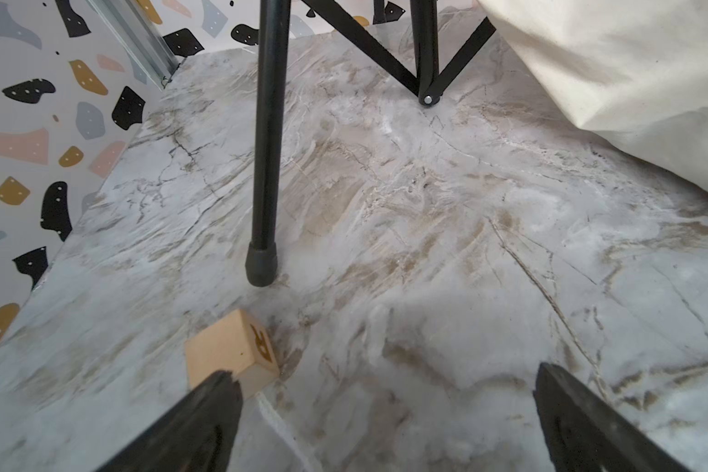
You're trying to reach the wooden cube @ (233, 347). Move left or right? Left
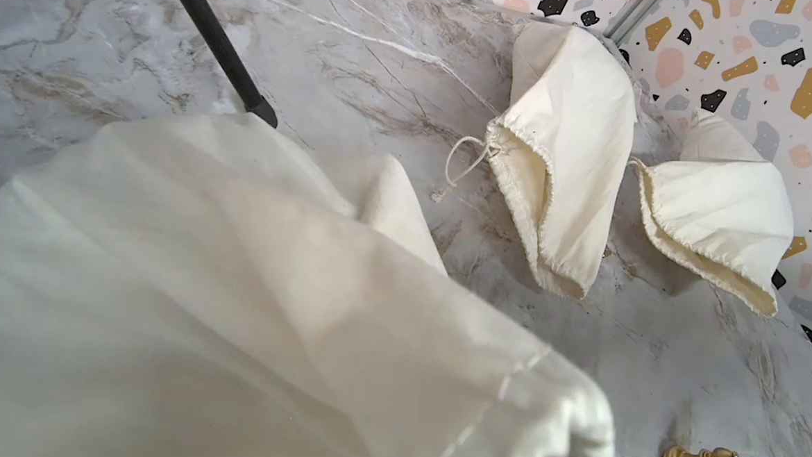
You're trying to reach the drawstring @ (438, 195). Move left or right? Left
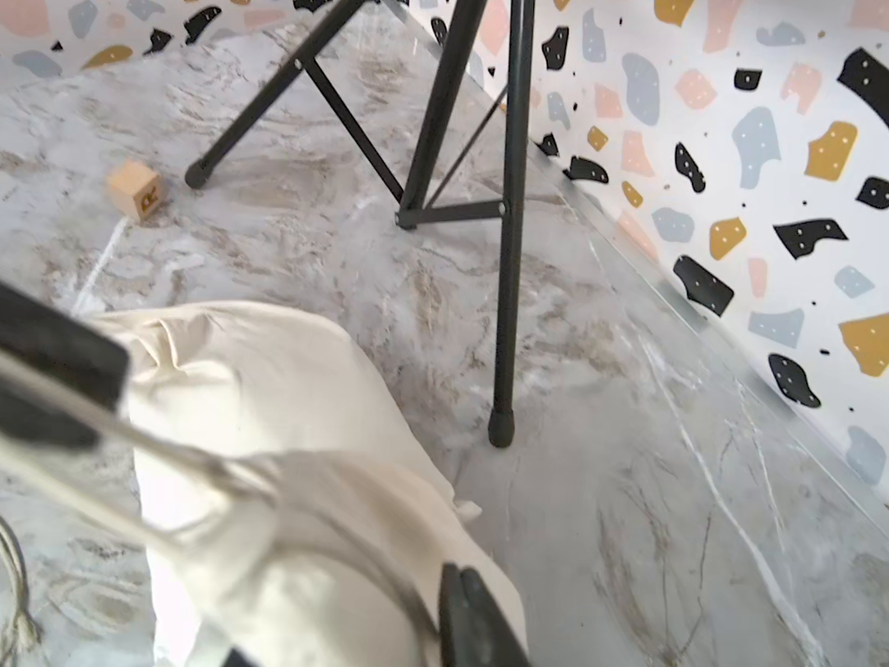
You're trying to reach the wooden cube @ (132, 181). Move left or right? Left
